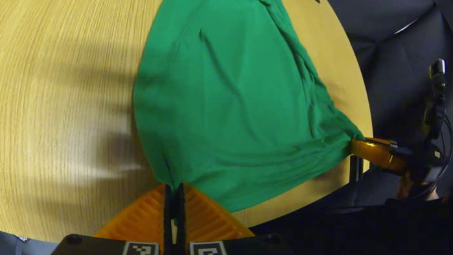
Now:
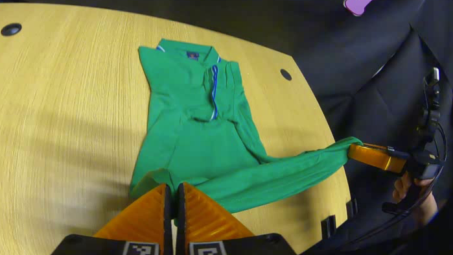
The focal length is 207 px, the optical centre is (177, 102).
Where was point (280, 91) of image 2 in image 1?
[310, 9]
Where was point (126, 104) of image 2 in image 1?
out of view
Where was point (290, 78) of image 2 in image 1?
[318, 2]
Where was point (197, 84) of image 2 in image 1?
out of view
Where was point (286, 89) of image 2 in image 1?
[316, 10]
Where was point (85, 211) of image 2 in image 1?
[81, 54]
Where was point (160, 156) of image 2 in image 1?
[187, 8]
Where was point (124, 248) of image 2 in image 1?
on the gripper
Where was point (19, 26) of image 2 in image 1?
out of view
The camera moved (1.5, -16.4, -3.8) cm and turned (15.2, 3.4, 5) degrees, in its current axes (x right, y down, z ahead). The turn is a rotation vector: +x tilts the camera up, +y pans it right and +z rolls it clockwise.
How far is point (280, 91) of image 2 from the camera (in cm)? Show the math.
In image 1: (310, 9)
Lens distortion: too large to triangulate
Depth ≈ 54.9 cm
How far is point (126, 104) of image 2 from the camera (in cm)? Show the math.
In image 1: out of view, so can't triangulate
Depth ≈ 35.0 cm
